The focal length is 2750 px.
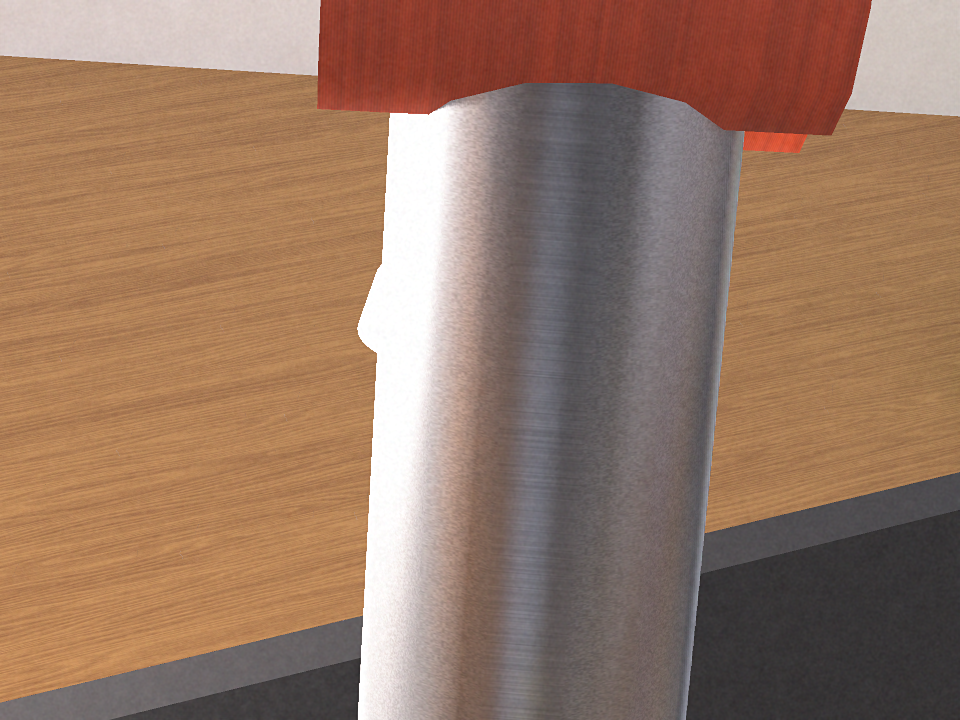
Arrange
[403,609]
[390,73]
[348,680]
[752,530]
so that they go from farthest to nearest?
1. [752,530]
2. [348,680]
3. [403,609]
4. [390,73]

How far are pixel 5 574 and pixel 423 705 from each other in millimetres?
1896

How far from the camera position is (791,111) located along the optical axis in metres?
0.62

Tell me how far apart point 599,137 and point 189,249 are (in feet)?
7.99

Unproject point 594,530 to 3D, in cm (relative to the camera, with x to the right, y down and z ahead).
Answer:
(2.7, 4.0, 65.1)

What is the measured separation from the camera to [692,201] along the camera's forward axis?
0.63 meters

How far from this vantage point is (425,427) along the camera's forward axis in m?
0.65

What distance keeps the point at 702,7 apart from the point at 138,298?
2374 mm

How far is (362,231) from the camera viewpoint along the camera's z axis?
308.2cm

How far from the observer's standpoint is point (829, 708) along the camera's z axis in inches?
40.12

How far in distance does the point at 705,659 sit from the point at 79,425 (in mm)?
1817

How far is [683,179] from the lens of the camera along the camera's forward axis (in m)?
0.63

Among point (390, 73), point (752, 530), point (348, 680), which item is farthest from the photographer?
point (752, 530)

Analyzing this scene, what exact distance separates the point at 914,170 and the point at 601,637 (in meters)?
2.69

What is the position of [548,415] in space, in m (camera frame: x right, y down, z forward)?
(0.016, 0.013, 0.639)

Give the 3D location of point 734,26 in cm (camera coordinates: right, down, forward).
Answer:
(5.5, -7.2, 59.8)

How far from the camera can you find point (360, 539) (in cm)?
260.1

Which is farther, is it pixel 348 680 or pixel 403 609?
pixel 348 680

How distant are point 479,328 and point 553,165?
44 mm

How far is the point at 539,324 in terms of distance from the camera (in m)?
0.63

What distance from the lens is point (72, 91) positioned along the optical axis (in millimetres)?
3313

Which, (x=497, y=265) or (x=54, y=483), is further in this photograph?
(x=54, y=483)
